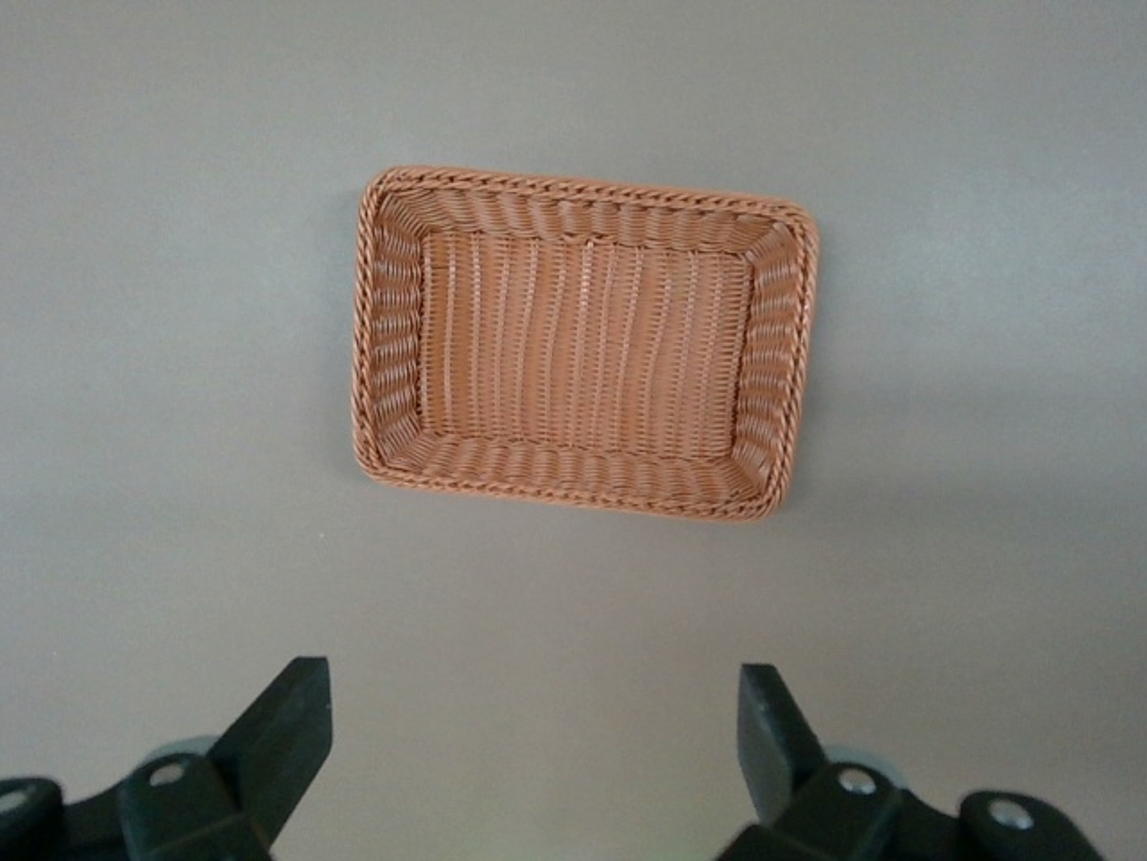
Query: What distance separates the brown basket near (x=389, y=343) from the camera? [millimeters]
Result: About 564mm.
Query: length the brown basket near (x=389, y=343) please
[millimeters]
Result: About 347mm.
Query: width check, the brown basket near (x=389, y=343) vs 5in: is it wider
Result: Yep.
